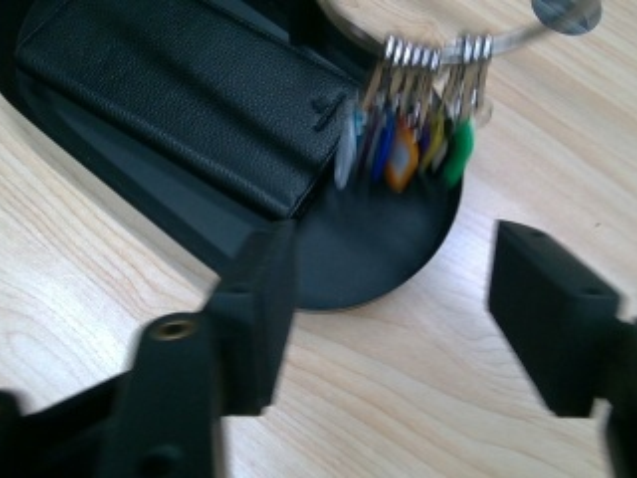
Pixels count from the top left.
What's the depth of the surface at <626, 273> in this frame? About 239 mm
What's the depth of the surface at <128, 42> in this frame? About 275 mm
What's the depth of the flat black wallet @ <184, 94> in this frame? About 269 mm
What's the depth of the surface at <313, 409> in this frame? About 227 mm
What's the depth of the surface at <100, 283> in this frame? About 245 mm
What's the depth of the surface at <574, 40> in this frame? About 273 mm
